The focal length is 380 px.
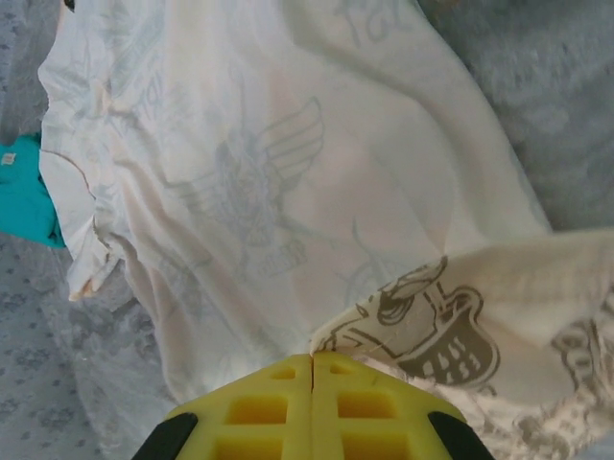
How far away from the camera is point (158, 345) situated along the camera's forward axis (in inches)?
16.51

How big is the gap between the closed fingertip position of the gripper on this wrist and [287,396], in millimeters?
24

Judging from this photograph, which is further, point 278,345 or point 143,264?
point 143,264

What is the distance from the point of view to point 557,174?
16.0 centimetres

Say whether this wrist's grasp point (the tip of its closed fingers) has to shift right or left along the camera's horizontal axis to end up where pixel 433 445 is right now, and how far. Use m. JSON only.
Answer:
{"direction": "right", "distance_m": 0.017}

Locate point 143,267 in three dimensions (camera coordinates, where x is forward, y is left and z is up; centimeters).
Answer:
(39.8, 17.6, -4.0)

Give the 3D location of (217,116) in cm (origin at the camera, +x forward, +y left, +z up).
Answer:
(28.2, 6.9, 8.6)

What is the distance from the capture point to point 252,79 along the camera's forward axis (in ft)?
0.831

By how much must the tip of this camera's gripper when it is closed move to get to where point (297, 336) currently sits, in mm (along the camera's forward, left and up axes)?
(187, 9, -44)

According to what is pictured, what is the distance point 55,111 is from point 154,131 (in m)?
0.216

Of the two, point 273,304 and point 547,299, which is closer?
point 547,299

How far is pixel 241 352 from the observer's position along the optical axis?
32.8 cm

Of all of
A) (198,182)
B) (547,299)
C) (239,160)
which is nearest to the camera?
(547,299)

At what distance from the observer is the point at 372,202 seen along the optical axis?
0.716 ft

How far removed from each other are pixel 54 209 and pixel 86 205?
55 mm

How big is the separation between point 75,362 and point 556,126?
730mm

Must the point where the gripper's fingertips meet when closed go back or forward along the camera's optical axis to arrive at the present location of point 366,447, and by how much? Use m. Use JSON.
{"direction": "back", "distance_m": 0.034}

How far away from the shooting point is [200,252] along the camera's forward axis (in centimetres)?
33.2

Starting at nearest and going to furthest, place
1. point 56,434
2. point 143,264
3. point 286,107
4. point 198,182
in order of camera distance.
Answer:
point 286,107, point 198,182, point 143,264, point 56,434

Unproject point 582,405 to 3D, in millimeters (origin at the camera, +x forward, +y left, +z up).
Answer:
(173, -128, -82)

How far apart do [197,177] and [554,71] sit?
0.253m

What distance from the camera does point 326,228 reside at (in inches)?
9.54

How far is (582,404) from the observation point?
0.173 m

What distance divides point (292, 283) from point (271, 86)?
13.6 cm

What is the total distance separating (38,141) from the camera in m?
0.462

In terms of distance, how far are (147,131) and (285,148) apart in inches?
6.57

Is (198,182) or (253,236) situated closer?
(253,236)
